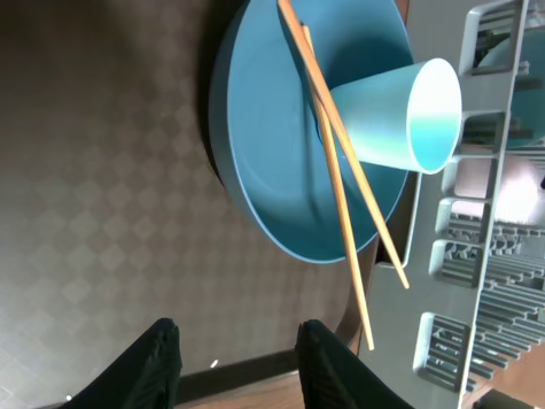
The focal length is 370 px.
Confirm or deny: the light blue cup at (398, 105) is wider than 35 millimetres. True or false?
True
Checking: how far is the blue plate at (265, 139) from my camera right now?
26.9 centimetres
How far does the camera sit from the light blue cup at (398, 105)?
23.2 centimetres
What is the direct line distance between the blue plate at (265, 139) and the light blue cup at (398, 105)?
9.0 centimetres
